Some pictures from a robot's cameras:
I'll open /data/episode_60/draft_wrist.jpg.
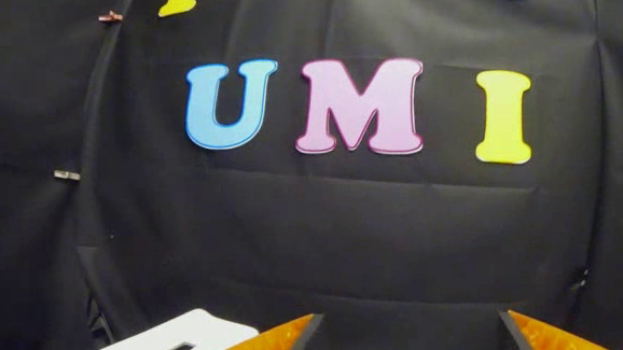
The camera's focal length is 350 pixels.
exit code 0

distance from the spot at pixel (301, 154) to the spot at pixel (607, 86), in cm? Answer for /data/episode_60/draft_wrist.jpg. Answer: about 97.0 centimeters
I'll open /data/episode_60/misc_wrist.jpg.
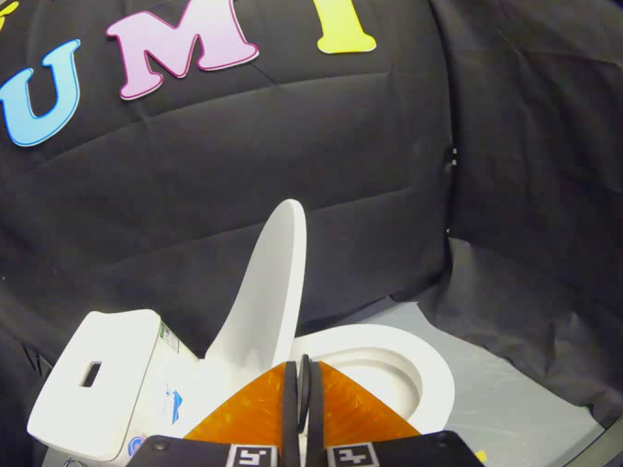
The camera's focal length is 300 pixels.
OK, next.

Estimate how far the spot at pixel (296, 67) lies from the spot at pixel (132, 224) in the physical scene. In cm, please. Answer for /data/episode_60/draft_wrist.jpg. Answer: about 92.5 centimeters
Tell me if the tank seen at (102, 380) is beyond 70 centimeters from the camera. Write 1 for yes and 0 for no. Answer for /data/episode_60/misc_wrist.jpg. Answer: 0
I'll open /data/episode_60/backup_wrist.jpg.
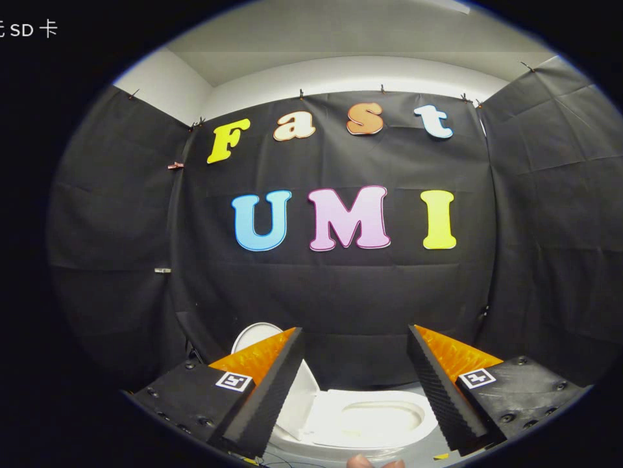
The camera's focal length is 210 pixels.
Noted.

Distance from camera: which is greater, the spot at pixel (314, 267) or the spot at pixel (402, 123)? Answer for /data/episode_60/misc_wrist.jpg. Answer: the spot at pixel (314, 267)
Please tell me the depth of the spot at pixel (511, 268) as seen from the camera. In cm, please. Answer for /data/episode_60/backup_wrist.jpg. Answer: about 59.7 centimeters
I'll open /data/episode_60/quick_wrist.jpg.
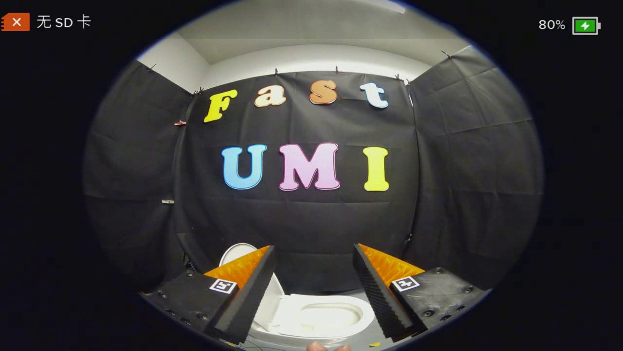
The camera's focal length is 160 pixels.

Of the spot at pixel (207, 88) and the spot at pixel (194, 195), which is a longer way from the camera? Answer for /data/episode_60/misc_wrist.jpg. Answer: the spot at pixel (194, 195)
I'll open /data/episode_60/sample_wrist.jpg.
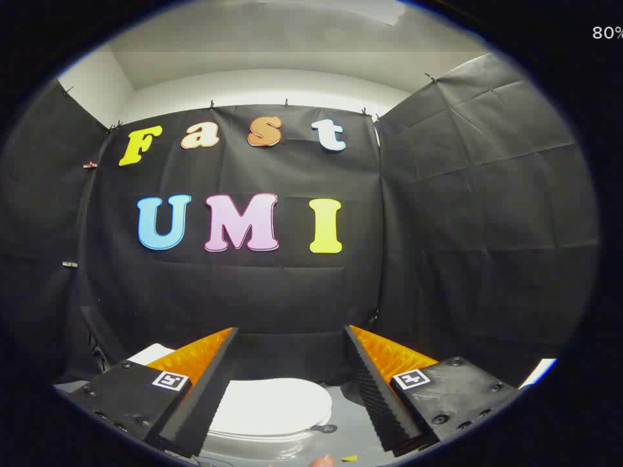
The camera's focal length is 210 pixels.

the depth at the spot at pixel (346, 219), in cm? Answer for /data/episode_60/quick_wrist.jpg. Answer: about 92.2 centimeters
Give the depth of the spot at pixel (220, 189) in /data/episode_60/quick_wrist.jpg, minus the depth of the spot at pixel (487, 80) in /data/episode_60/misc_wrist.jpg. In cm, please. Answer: 38.6 centimeters
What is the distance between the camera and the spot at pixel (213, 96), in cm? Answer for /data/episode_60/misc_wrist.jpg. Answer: about 65.2 centimeters
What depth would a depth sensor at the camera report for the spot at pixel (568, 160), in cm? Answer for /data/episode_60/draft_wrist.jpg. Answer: about 79.6 centimeters
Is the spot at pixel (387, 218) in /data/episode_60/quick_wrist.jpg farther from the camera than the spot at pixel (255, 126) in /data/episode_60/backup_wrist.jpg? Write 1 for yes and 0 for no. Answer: 0
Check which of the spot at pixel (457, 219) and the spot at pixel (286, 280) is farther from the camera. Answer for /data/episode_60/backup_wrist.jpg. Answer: the spot at pixel (286, 280)
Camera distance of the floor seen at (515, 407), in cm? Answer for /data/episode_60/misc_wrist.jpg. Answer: about 68.3 centimeters
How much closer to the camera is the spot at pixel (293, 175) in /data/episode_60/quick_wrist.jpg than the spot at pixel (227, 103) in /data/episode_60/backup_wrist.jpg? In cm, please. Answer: 36.0 centimeters
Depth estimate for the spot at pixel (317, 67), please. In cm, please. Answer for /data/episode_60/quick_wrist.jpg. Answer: about 103.0 centimeters
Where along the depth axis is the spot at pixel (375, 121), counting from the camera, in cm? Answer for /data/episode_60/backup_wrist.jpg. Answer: about 94.1 centimeters
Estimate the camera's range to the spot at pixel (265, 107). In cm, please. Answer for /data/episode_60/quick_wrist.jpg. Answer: about 101.9 centimeters
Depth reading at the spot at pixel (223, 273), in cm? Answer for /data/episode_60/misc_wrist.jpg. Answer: about 91.5 centimeters
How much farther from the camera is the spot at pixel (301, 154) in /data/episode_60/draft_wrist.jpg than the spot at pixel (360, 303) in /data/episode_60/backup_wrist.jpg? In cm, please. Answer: 14.3 centimeters
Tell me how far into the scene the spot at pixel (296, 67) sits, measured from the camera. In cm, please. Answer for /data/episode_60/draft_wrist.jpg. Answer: about 106.9 centimeters
